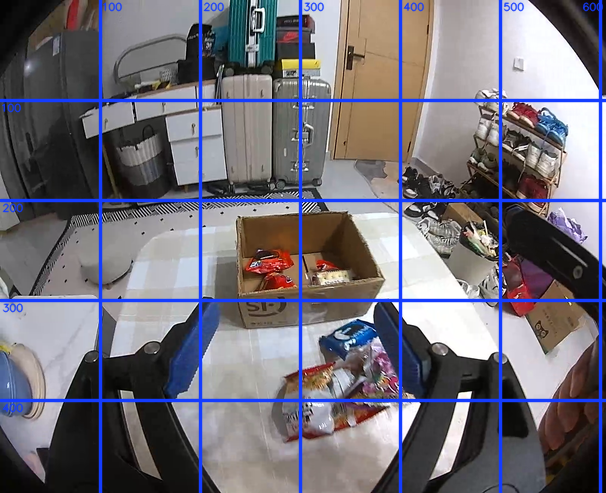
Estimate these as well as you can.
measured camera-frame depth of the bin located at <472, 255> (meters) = 0.88
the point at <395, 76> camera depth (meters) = 1.88
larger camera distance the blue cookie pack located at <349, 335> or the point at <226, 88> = point at <226, 88>
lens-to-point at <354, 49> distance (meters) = 1.62
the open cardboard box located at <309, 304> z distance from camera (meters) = 0.33
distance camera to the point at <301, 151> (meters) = 1.57
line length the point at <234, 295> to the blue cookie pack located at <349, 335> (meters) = 0.22
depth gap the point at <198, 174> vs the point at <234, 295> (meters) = 1.12
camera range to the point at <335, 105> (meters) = 2.01
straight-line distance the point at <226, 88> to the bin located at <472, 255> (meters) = 1.65
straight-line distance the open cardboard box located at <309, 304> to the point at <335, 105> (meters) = 2.21
